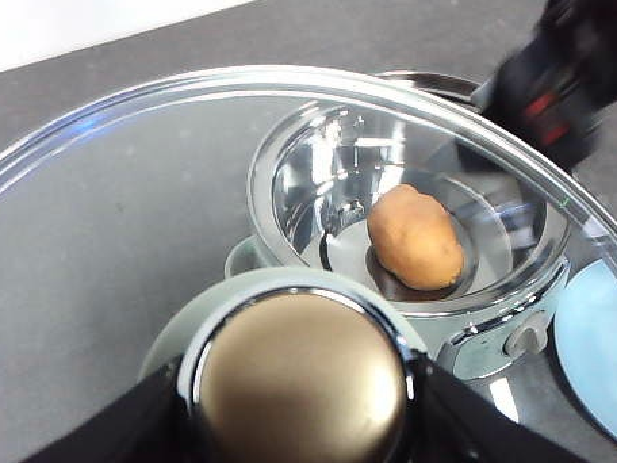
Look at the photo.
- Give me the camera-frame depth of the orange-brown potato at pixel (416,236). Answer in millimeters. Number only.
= 464
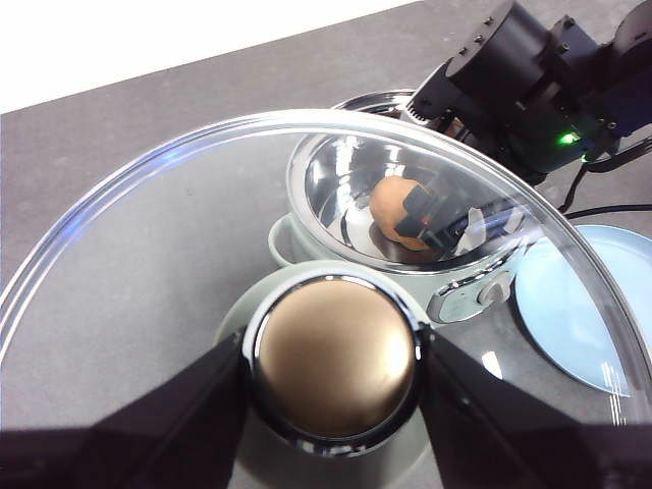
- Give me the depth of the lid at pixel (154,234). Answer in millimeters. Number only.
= 590
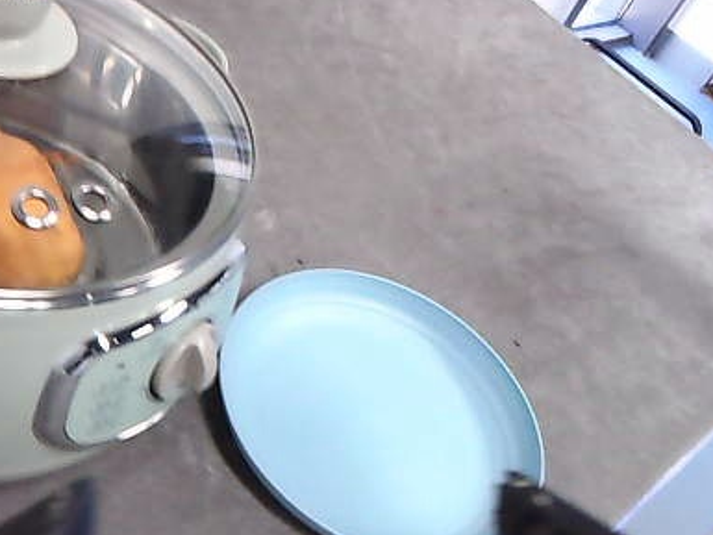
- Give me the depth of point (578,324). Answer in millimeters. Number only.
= 647
